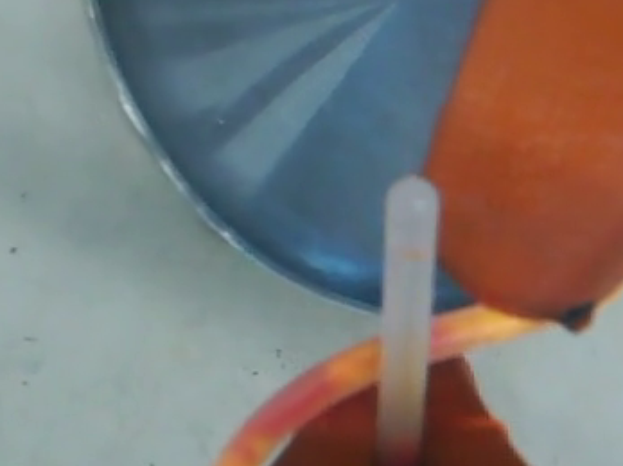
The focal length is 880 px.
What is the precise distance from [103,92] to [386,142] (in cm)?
10.6

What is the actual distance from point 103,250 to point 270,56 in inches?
3.56

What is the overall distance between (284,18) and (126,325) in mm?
122

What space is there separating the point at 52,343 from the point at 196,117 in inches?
3.27

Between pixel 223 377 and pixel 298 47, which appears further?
pixel 298 47

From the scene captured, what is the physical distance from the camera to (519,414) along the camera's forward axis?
0.349 m

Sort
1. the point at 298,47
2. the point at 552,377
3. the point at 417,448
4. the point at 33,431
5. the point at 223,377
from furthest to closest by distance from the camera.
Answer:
the point at 552,377
the point at 298,47
the point at 223,377
the point at 33,431
the point at 417,448

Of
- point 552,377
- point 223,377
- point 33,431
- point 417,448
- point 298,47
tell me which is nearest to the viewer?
point 417,448

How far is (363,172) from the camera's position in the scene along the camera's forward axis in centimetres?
32.6

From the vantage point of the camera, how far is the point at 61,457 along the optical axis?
0.873 ft

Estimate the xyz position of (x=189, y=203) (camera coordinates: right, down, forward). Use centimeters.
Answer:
(-3.9, -1.0, 29.2)

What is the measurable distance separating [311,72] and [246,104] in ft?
0.101

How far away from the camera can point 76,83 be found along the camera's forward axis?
0.280 metres

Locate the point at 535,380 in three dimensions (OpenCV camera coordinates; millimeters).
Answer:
(91, 60, 355)

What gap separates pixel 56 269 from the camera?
0.890 feet

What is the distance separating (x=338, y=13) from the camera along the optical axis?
0.331 meters

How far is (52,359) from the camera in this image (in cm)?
26.8

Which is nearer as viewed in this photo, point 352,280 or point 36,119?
point 36,119

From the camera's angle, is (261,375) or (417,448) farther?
(261,375)

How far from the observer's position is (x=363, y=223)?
0.322 m

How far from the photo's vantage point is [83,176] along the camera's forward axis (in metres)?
0.278

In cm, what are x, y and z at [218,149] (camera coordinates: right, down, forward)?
(-3.1, -2.8, 29.7)
